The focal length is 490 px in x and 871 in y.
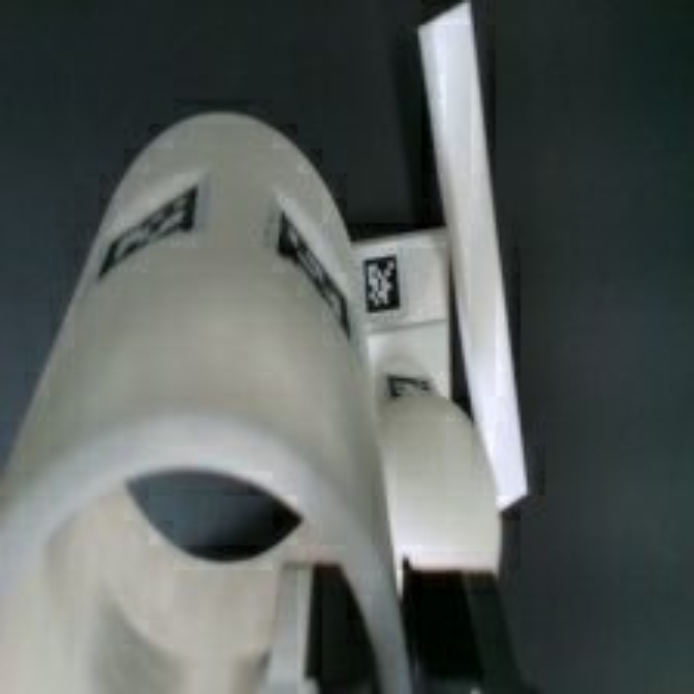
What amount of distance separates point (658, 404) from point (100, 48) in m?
0.374

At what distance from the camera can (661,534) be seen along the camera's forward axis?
0.357 m

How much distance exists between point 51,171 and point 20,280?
42 mm

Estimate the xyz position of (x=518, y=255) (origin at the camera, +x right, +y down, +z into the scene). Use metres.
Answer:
(0.106, -0.031, 0.312)

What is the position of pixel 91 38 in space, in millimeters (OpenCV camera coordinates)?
(-142, -93, 268)

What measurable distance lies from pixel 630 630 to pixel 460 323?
0.198 meters

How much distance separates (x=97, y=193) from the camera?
0.282 metres

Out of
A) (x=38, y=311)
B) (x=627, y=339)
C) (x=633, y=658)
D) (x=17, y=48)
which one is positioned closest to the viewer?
(x=17, y=48)

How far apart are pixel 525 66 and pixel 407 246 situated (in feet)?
0.303

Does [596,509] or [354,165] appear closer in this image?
[354,165]

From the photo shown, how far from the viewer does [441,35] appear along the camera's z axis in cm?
25.6

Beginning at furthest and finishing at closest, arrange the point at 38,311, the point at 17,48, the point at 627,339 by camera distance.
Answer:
1. the point at 627,339
2. the point at 38,311
3. the point at 17,48

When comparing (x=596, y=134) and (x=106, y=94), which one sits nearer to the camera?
(x=106, y=94)

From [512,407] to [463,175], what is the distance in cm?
8.7

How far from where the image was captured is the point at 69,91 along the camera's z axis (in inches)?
10.66

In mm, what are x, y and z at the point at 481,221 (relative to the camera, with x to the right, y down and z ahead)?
(72, -38, 272)

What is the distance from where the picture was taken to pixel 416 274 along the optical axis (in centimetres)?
28.8

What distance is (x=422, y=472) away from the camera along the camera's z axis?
0.180 m

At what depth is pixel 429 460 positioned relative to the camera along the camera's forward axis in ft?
0.592

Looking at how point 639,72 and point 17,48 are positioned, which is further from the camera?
point 639,72

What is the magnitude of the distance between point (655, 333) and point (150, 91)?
33.0 centimetres

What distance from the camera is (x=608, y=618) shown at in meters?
0.365

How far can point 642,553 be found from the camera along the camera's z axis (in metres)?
0.358
